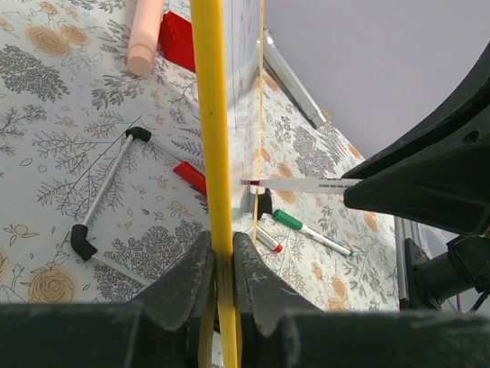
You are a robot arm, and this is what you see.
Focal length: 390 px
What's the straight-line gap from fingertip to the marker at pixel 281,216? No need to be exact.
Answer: approx 31 centimeters
